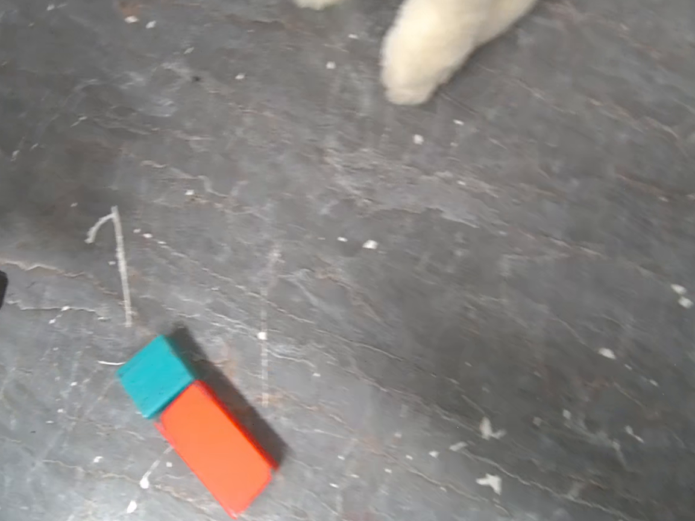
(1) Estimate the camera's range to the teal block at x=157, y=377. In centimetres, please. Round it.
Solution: Approximately 21 cm.
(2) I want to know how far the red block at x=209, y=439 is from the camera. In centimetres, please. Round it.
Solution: Approximately 20 cm.
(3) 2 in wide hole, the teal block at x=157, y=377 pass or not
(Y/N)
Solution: Y.
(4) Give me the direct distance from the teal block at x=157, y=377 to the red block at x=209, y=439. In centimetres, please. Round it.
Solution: Approximately 4 cm.
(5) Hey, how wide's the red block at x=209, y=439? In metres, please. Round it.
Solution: Approximately 0.03 m.
